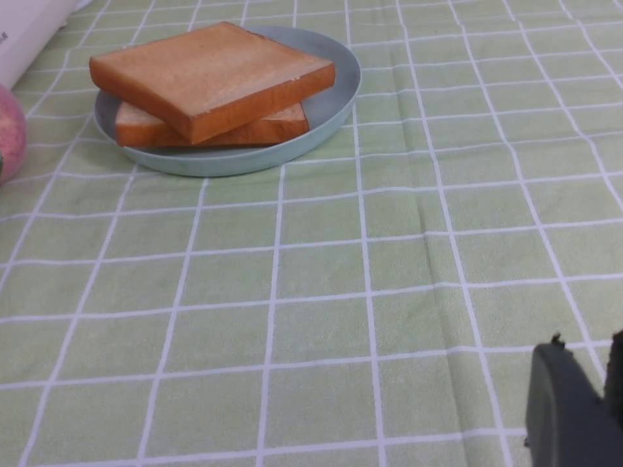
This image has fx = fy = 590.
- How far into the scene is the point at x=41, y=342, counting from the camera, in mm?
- Roughly 294 millimeters.
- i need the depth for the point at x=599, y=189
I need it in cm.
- The point at x=599, y=189 sits about 32.4 centimeters away.
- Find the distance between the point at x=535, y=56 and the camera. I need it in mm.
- Roughly 444 millimeters.
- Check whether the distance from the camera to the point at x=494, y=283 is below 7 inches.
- no
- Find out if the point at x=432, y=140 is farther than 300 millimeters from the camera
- yes
